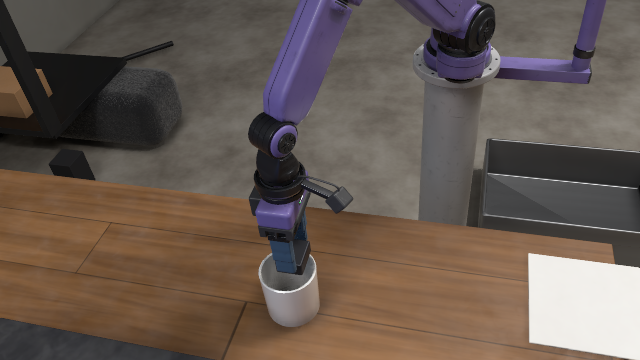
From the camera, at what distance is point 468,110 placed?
1136 mm

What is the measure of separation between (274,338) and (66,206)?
1.845 feet

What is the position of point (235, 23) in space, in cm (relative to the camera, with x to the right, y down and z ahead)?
(-50.9, -94.3, 348.4)

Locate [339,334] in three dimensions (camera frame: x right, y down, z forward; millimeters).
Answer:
(31, 244, 912)

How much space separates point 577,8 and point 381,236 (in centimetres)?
281.1

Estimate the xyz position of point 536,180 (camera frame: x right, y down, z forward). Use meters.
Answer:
(0.840, 0.002, 2.243)

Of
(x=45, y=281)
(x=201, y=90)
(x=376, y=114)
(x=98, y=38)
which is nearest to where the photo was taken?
(x=45, y=281)

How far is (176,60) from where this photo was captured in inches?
126.13

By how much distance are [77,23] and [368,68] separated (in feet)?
6.008

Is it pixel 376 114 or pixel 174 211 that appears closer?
pixel 174 211

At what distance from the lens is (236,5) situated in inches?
144.57

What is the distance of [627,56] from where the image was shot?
2.868m

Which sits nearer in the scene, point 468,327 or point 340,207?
point 340,207

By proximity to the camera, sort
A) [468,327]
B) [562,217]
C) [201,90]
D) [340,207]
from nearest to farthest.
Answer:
[340,207]
[468,327]
[562,217]
[201,90]

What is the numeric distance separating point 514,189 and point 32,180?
5.484 feet

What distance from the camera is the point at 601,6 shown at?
3.291 ft

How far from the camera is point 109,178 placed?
2.481 meters

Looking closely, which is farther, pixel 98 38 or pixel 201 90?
pixel 98 38

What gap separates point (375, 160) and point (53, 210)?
58.06 inches

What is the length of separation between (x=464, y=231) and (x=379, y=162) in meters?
1.375

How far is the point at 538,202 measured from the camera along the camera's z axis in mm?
2154

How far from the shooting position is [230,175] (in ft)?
7.978

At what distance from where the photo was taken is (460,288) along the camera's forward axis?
0.959 meters
